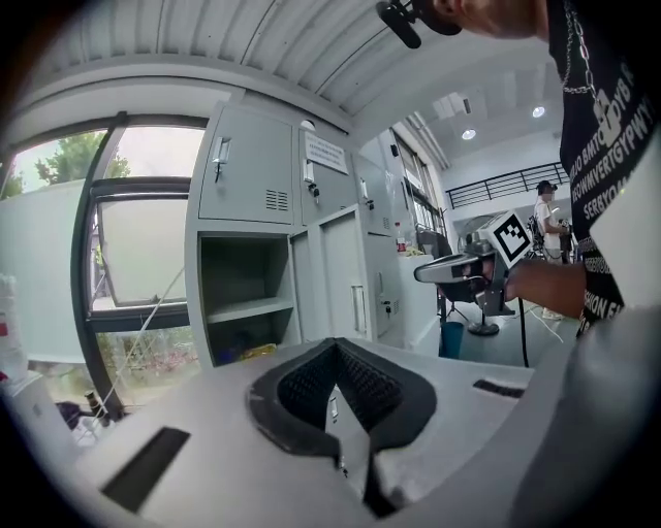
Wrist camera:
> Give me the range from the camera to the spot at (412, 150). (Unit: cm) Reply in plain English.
The z-distance from the camera to the spot at (412, 150) is 439.2 cm.
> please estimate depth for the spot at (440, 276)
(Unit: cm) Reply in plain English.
The spot at (440, 276) sits 21.5 cm from the camera.
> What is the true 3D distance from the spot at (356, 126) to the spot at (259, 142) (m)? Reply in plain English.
The actual distance between the spot at (356, 126) and the spot at (259, 142) is close to 1.568 m.
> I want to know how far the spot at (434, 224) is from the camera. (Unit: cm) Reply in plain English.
From the lens, the spot at (434, 224) is about 424.9 cm away.
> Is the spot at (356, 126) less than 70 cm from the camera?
no
